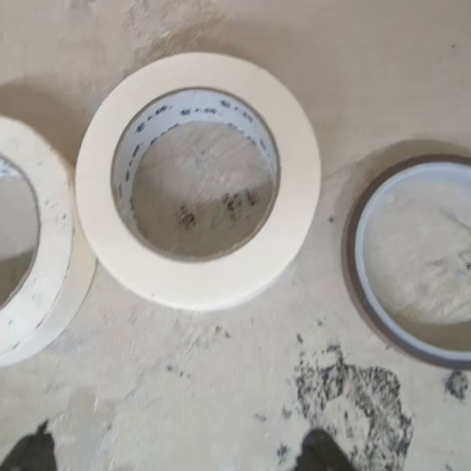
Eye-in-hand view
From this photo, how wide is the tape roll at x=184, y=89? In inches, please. 4 in
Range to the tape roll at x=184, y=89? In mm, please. 247 mm
